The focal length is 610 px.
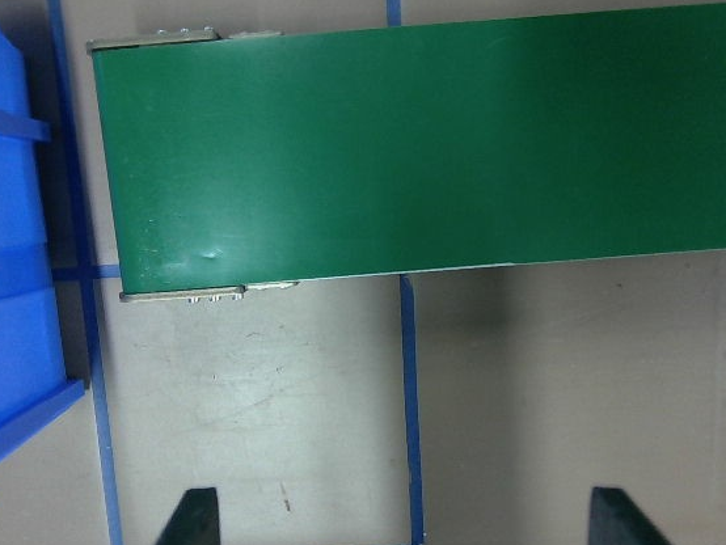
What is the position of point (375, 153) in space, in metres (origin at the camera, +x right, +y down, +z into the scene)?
(0.008, -0.074, 0.380)

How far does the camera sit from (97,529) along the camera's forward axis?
48.0 centimetres

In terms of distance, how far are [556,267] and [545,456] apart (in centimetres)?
15.0

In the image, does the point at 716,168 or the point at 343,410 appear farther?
the point at 343,410

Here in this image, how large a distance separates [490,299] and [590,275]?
7.7 cm

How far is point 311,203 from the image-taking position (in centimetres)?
38.3

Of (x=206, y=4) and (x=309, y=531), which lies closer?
(x=206, y=4)

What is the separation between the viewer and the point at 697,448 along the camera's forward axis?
47.8 centimetres

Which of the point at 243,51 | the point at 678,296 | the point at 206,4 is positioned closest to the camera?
the point at 243,51

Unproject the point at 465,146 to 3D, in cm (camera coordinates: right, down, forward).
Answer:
(6.4, -7.9, 38.0)

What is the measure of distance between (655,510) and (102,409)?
17.49 inches

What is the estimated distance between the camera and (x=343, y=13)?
0.435m

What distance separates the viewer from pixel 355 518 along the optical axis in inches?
18.95

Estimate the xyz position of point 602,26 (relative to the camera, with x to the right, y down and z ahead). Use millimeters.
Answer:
(145, -149, 372)

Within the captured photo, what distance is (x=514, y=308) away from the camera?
0.462 m

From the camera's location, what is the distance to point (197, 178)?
0.381 metres

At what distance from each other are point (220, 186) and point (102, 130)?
0.261 feet

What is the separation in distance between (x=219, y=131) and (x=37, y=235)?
0.164 m

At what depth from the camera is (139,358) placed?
46.4 cm

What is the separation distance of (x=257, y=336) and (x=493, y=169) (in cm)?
21.4

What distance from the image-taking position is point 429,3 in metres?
0.434

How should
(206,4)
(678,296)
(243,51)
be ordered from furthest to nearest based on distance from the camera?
(678,296) > (206,4) > (243,51)

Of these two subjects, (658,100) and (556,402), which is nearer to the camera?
(658,100)
